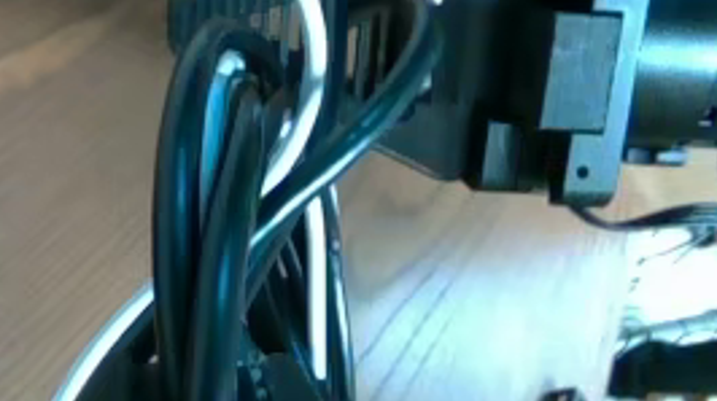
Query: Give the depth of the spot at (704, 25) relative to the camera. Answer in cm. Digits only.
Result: 23.2
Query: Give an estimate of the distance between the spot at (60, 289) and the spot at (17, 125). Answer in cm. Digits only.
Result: 7.6
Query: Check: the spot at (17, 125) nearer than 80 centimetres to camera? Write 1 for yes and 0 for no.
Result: 1
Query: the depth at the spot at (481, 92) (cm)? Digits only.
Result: 21.7
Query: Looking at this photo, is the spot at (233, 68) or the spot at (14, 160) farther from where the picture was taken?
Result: spot at (14, 160)
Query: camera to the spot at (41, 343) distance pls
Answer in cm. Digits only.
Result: 35.9
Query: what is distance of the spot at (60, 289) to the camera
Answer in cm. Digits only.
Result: 37.3
